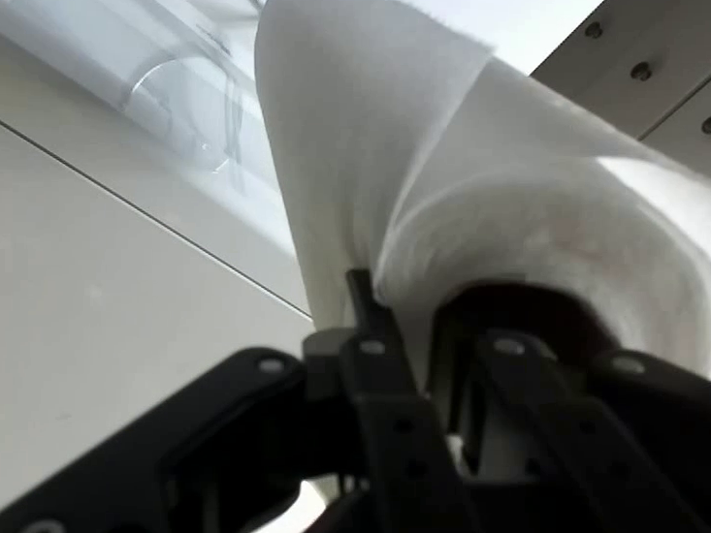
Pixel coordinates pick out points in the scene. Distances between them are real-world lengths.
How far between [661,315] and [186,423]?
4.04 inches

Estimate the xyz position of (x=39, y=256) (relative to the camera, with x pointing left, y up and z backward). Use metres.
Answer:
(0.184, 0.006, -0.396)

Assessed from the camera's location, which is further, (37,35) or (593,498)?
(37,35)

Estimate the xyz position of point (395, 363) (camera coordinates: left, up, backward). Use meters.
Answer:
(-0.007, -0.017, -0.125)

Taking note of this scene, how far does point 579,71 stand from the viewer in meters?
1.289

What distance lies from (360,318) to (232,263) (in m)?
0.289

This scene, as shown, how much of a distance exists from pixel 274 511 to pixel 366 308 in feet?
0.149

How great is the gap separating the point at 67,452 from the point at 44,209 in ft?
0.670

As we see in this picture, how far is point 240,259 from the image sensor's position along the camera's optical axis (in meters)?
0.424

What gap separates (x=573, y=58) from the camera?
1319 millimetres

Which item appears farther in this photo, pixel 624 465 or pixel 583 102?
pixel 583 102

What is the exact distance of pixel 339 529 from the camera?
0.290ft

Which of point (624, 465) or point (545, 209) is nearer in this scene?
point (624, 465)

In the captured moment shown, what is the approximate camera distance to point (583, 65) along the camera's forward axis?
50.93 inches

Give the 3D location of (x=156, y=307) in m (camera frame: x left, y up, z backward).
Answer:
(0.124, -0.026, -0.433)

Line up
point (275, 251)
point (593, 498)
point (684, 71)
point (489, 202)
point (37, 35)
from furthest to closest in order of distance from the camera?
point (684, 71) > point (275, 251) > point (37, 35) > point (489, 202) > point (593, 498)

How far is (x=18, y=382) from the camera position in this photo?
449 millimetres

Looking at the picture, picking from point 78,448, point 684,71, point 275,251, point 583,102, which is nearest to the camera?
point 275,251

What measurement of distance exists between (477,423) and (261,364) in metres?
0.041

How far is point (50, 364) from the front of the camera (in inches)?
17.52

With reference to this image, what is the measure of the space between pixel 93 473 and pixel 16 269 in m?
0.349

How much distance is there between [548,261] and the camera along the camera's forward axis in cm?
15.6

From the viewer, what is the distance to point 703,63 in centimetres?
110.3
